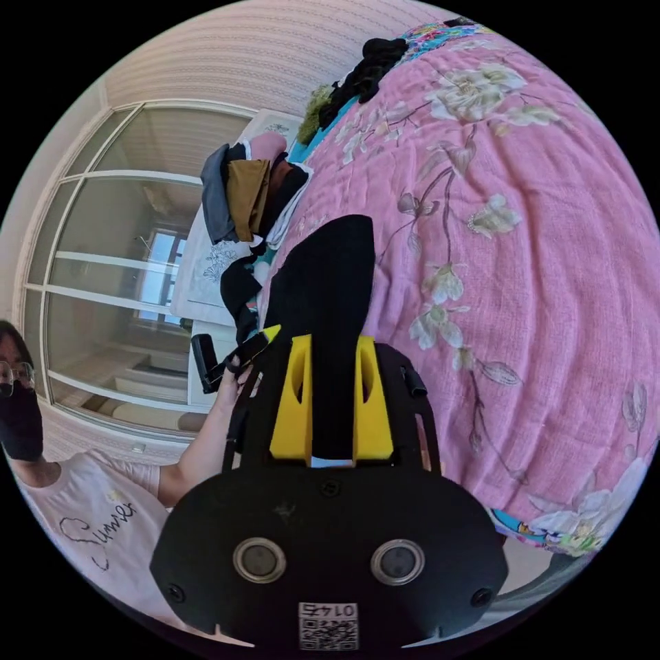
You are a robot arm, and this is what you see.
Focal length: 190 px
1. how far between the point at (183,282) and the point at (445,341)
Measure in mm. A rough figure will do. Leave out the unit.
1359
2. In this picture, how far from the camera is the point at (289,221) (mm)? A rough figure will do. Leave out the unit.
592
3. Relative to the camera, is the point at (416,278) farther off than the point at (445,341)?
Yes.
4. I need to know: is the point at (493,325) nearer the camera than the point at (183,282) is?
Yes.
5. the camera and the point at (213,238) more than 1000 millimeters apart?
No.
